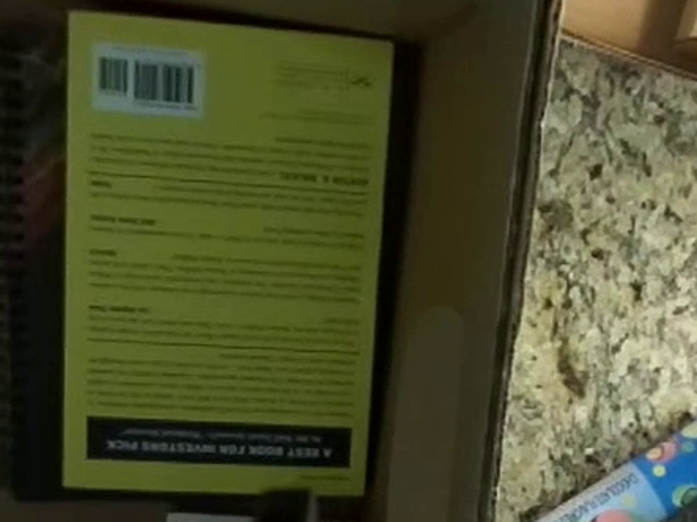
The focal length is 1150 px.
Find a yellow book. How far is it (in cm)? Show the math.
Pixel: (228, 118)
Opposite edges: (216, 492), (231, 25)
Span in pixels = sqrt((231 - 216)**2 + (492 - 25)**2) = 467 px
Real span ~ 20.8 cm
Depth = focal length * real span / span in pixels = 1150 * 20.8 / 467 = 51.2 cm
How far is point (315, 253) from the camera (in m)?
0.520
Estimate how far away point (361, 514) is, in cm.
56.7
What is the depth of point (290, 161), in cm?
50.9
